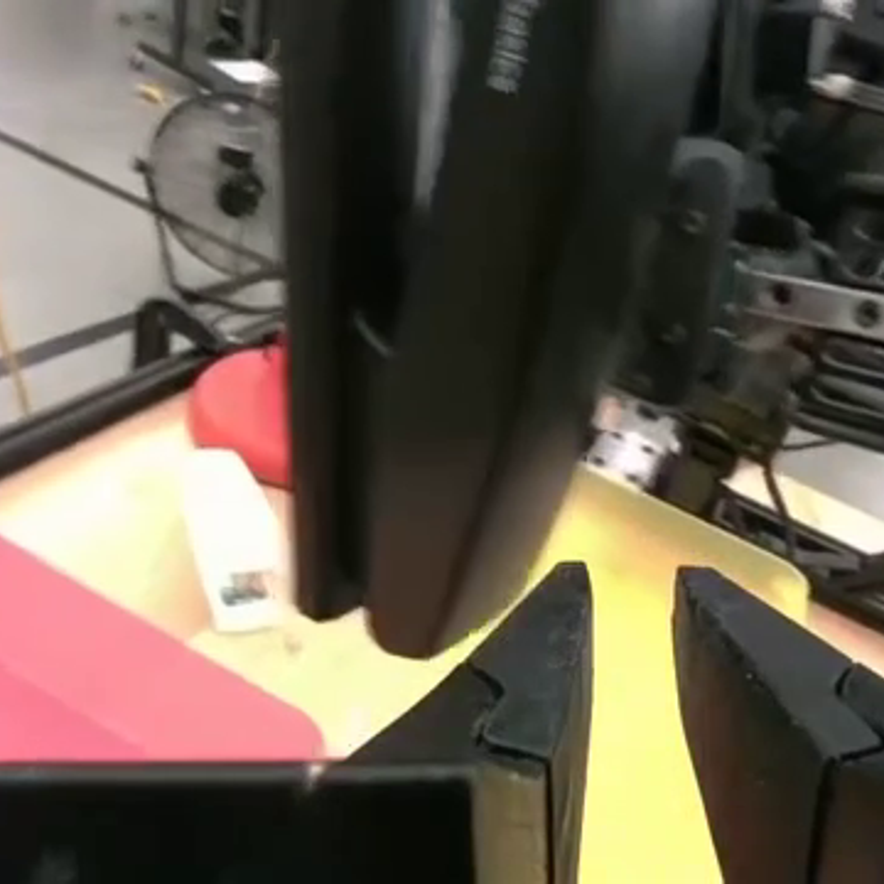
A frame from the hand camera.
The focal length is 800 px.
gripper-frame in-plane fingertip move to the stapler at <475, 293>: left 22 millimeters, up 37 millimeters
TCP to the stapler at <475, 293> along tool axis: 22 millimeters
